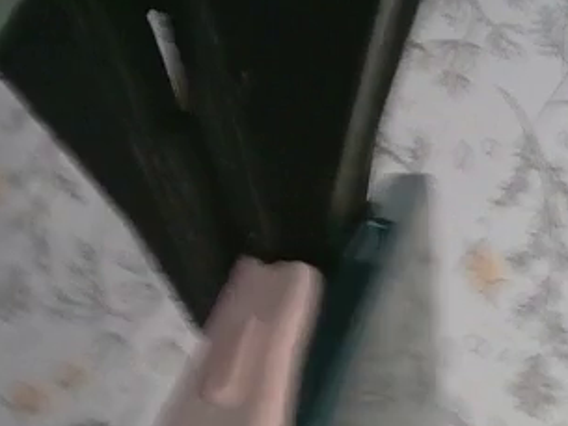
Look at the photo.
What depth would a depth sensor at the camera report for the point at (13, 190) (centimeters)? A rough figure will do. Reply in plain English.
Roughly 32 centimetres from the viewpoint.
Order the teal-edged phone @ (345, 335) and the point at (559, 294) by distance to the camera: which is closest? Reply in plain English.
The teal-edged phone @ (345, 335), it seems.
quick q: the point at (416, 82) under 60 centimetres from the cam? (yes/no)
Yes
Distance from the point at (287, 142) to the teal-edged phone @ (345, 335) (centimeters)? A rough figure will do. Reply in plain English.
About 3 centimetres apart.
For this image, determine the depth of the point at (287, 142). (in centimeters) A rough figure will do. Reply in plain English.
About 10 centimetres.
